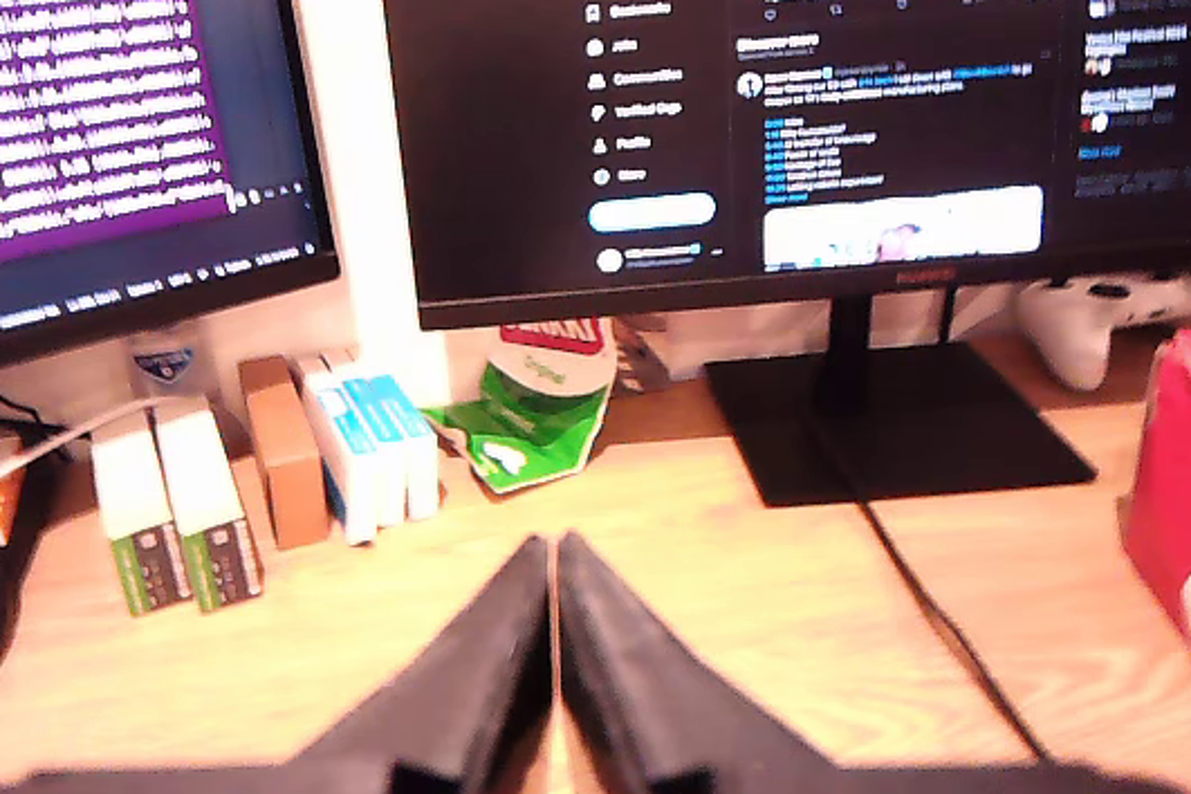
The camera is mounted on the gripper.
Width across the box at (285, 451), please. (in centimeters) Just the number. 3.1
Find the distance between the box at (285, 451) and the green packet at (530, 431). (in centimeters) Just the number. 16.2
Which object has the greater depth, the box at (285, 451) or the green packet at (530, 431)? green packet
